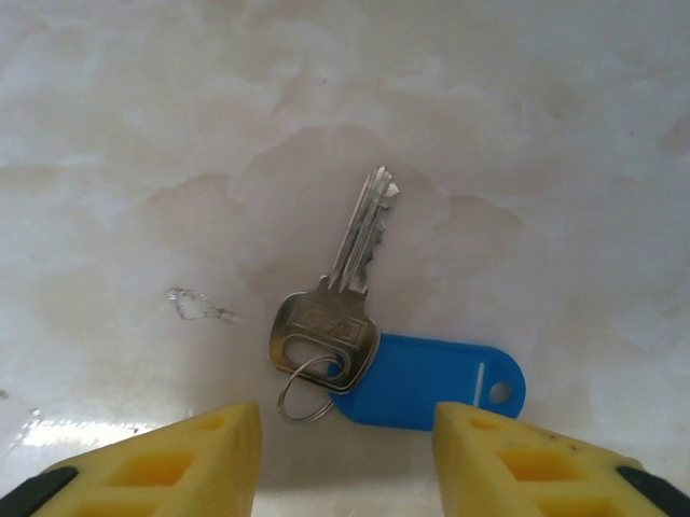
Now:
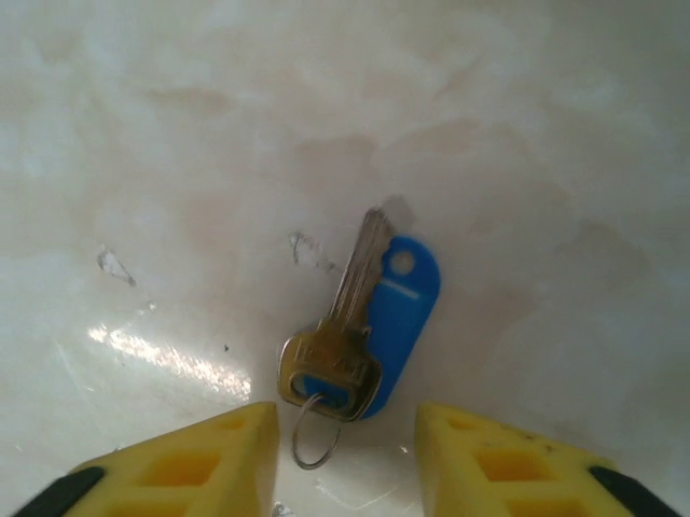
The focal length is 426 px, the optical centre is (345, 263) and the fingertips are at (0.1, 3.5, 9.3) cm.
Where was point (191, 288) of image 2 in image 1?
[75, 380]
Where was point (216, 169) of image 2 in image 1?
[64, 246]
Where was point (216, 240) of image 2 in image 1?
[87, 321]
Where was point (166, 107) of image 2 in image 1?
out of view
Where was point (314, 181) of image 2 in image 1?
[176, 230]
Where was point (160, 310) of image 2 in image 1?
[47, 414]
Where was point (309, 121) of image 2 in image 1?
[152, 170]
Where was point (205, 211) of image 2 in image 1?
[65, 294]
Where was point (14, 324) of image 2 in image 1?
out of view
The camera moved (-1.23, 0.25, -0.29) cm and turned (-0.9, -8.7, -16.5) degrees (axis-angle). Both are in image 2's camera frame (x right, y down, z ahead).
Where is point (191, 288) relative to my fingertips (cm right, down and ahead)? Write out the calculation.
Same point in image 1: (75, 380)
Lens distortion: small
Corrected for the turn = (75, 380) rotated by (0.9, 8.7, 16.5) degrees = (140, 298)
Disparity in x = 140 - 191 = -51 px
Pixels from centre = 140 - 345 = -205 px
Depth = (focal length · move right - pixels from centre · move ahead) / disparity = (426 · (-1.23) - (-205) · (-0.29)) / (-51) = (-523.98 - 59.45) / (-51) = -583.43 / (-51) = 11.4 cm
Right of the camera = (x - centre x) · depth / focal length = (191 - 345) · 11.4 / 426 = -4.1 cm
Down from the camera = (y - centre y) · depth / focal length = (288 - 263) · 11.4 / 426 = 0.7 cm
From the fingertips = (right, down, depth) - fingertips = (-4.1, 0.7, 11.4) - (0.1, 3.5, 9.3) = (-4.2, -2.8, 2.1) cm
Between the fingers? no
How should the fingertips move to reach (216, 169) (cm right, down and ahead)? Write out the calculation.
Same point in image 1: (64, 246)
Lens distortion: small
Corrected for the turn = (64, 246) rotated by (0.9, 8.7, 16.5) degrees = (163, 177)
Disparity in x = 163 - 216 = -53 px
Pixels from centre = 163 - 345 = -182 px
Depth = (focal length · move right - pixels from centre · move ahead) / disparity = (426 · (-1.23) - (-182) · (-0.29)) / (-53) = (-523.98 - 52.78) / (-53) = -576.76 / (-53) = 10.9 cm
Right of the camera = (x - centre x) · depth / focal length = (216 - 345) · 10.9 / 426 = -3.3 cm
Down from the camera = (y - centre y) · depth / focal length = (169 - 263) · 10.9 / 426 = -2.4 cm
From the fingertips = (right, down, depth) - fingertips = (-3.3, -2.4, 10.9) - (0.1, 3.5, 9.3) = (-3.4, -5.9, 1.6) cm
Between the fingers? no
